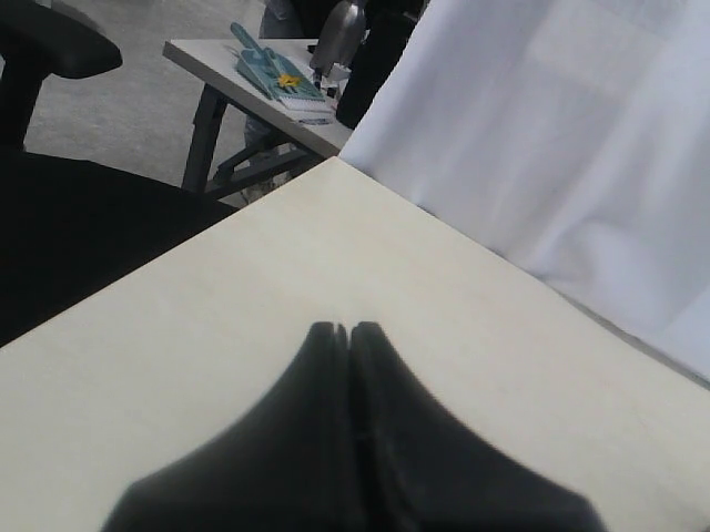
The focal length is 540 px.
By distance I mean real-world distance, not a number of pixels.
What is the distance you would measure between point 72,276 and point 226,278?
120 millimetres

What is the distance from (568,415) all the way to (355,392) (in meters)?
0.451

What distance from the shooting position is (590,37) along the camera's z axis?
589 millimetres

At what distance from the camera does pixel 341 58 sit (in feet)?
3.625

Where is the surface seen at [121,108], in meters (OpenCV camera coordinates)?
(-0.838, -0.482, 1.995)

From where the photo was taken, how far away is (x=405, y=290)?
54.2 cm

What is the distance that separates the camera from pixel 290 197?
1.968 feet

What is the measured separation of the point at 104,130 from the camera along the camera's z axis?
1.827 meters

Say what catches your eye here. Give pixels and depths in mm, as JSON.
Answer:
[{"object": "side table", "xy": [222, 63], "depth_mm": 908}, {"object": "black chair", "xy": [68, 222], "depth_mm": 482}]

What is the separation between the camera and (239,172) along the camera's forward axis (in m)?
1.159

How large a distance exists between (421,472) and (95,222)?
0.498 m

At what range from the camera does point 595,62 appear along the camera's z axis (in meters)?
0.595

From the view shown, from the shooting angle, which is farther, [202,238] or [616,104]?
[616,104]

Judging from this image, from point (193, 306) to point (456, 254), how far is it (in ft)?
1.171

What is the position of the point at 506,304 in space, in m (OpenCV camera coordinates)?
(0.171, 0.070, 0.607)

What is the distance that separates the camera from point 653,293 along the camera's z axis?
2.109 feet

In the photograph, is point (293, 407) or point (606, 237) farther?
point (606, 237)

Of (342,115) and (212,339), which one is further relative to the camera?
(342,115)
